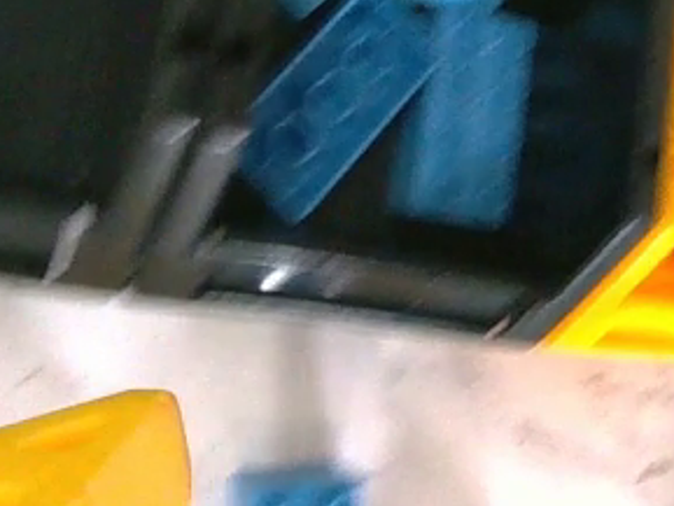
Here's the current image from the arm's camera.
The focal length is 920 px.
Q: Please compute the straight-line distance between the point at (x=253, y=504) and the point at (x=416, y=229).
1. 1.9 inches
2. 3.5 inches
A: 2.
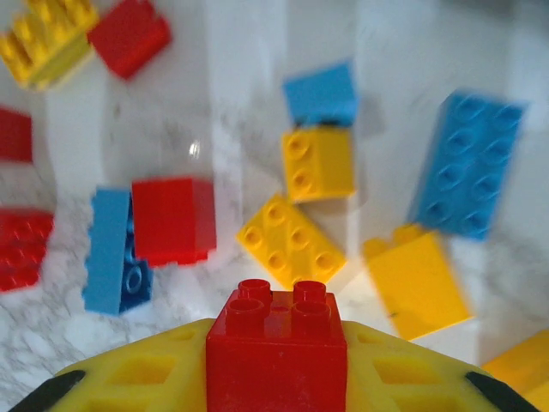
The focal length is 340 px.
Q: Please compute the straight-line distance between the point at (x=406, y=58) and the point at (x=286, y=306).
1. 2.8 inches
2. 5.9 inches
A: 2.
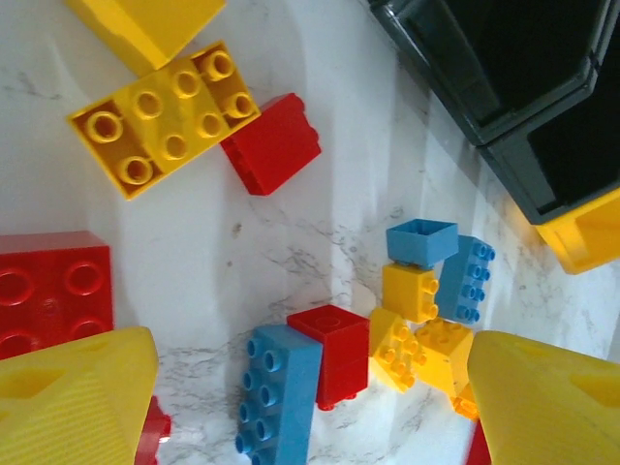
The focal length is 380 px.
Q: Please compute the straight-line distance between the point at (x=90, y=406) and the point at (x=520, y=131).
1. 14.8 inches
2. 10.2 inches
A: 2.
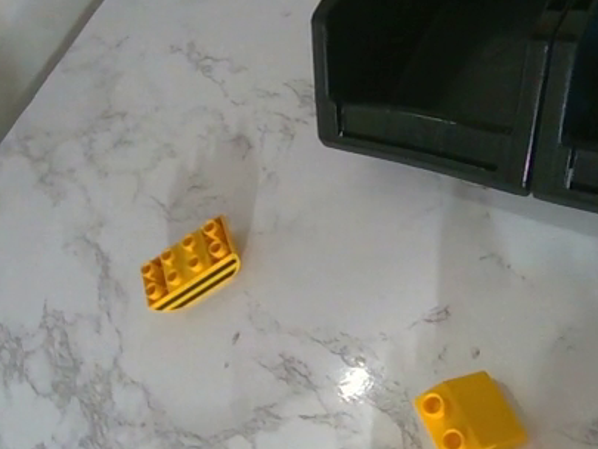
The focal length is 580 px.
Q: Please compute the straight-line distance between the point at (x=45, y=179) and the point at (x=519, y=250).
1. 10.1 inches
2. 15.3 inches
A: 2.
